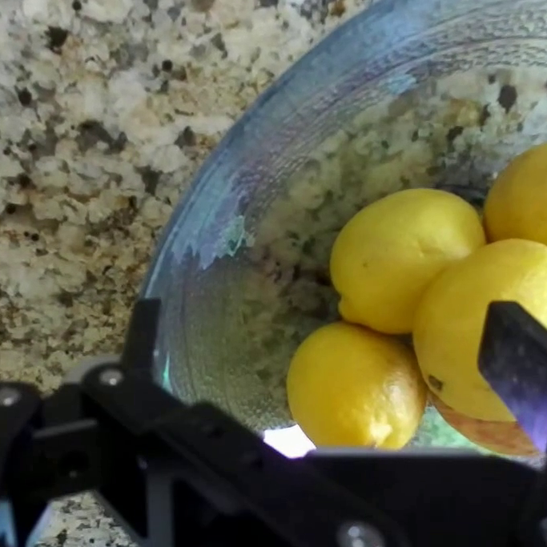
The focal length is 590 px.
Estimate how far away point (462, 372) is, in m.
0.20
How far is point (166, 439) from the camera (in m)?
0.09
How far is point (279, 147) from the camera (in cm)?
21.6
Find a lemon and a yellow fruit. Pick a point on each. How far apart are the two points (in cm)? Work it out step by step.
Lemon: pixel (356, 387), depth: about 24.4 cm
Yellow fruit: pixel (413, 233), depth: about 23.5 cm
Gap across the image: about 6.6 cm
Depth gap = 24.4 - 23.5 = 0.9 cm
Distance = sqrt(gap across the image^2 + depth gap^2) = sqrt(6.6^2 + 0.9^2) = 6.7 cm
